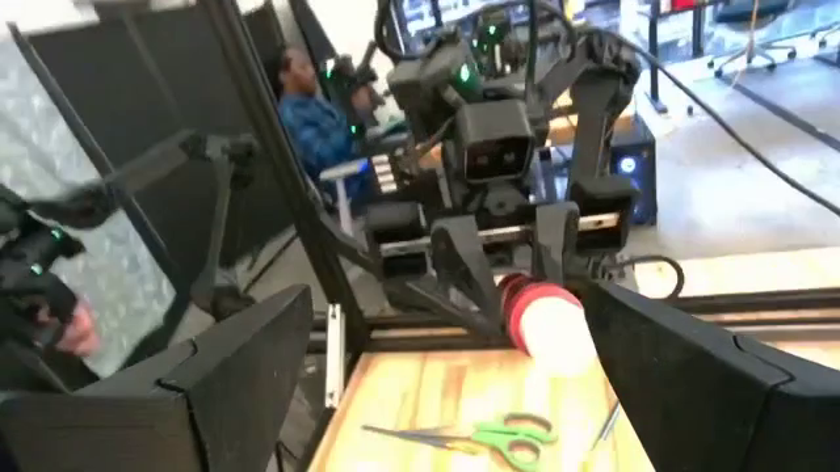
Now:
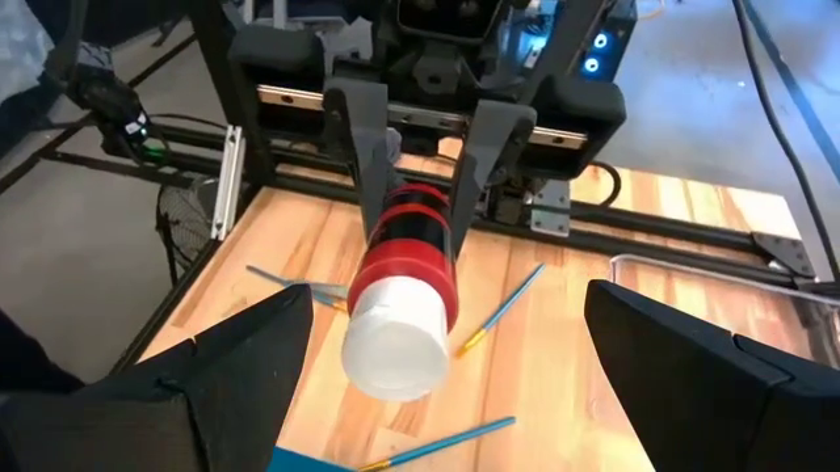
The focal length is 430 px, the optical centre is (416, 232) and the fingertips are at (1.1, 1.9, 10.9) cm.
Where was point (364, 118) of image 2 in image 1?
[464, 241]
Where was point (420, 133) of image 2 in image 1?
[498, 249]
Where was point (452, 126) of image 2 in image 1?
[520, 236]
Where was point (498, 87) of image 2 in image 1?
[544, 201]
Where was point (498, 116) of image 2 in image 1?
[552, 211]
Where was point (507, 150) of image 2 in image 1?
[567, 235]
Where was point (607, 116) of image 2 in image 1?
[624, 193]
